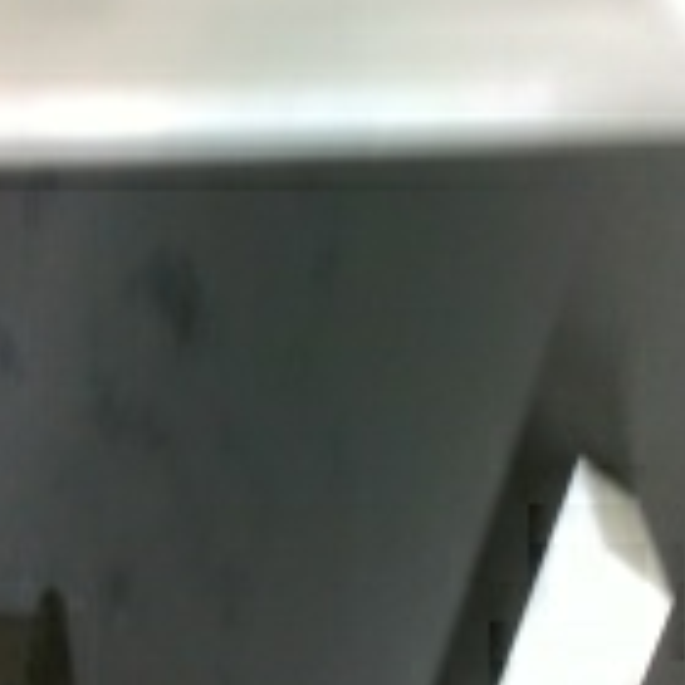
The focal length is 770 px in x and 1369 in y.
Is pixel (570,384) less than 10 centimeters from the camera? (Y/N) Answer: N
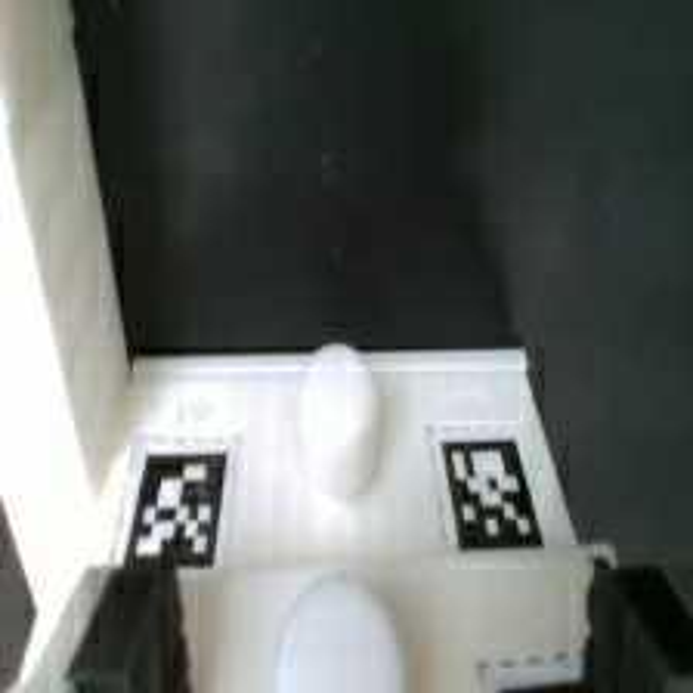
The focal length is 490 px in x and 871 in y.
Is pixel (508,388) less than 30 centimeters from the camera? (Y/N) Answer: Y
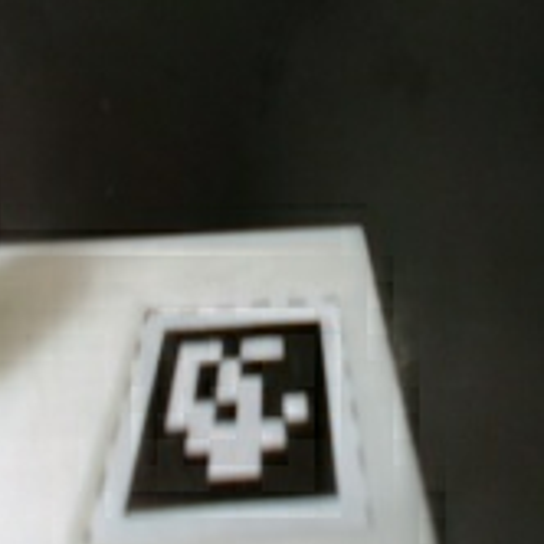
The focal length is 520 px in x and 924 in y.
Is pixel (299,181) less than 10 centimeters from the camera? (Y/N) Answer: N
